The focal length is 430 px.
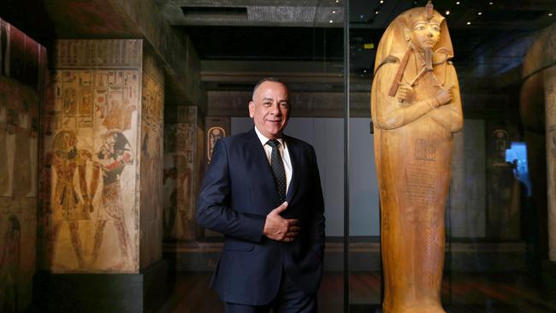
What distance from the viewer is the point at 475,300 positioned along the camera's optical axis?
3.70m

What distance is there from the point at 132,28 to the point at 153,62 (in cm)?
61

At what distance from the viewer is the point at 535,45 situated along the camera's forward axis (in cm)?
356

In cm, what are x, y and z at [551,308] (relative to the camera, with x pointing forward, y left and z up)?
(338, -216, -120)

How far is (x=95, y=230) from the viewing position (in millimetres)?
4129

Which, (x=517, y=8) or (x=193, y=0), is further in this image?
(x=193, y=0)

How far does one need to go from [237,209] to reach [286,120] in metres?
0.46

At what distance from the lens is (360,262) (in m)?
3.40

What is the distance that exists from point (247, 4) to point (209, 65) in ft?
2.38

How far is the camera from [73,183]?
4152 mm

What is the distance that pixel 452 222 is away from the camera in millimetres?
3850

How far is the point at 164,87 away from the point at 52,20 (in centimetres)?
123

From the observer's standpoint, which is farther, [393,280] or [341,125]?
[341,125]

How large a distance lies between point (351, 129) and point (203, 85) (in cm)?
181

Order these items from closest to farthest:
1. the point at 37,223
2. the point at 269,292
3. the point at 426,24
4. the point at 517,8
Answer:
the point at 269,292 < the point at 426,24 < the point at 517,8 < the point at 37,223

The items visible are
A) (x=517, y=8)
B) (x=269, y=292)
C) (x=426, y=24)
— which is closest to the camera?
(x=269, y=292)

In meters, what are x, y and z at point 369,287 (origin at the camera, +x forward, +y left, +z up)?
(3.31, -0.71, -1.02)

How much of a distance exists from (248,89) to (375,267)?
208cm

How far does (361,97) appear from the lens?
315 centimetres

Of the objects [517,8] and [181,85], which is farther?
[181,85]

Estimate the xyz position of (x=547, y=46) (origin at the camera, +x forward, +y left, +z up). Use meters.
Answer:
(3.52, -2.22, 0.91)

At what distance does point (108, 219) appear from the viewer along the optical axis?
4.12m

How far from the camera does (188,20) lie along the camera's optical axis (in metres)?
4.40
